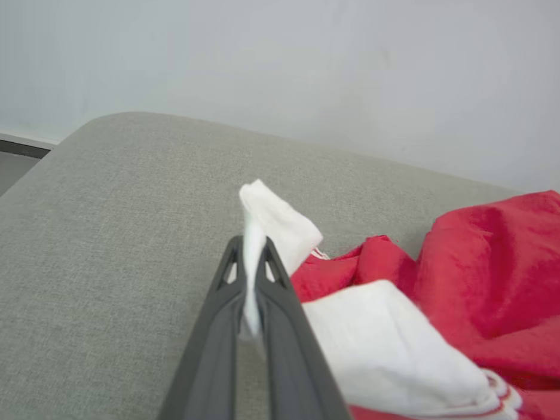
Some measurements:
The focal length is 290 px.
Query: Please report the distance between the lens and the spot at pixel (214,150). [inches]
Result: 13.5 inches from the camera.
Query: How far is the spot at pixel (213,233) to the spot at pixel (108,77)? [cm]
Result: roughly 56.2 centimeters
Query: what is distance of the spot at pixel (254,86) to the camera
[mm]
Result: It's about 602 millimeters away.
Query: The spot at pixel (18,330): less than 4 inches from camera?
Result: Nope.
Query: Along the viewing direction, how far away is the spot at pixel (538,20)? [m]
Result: About 0.518 meters from the camera.
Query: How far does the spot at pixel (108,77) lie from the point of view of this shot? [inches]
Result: Depth: 23.4 inches.
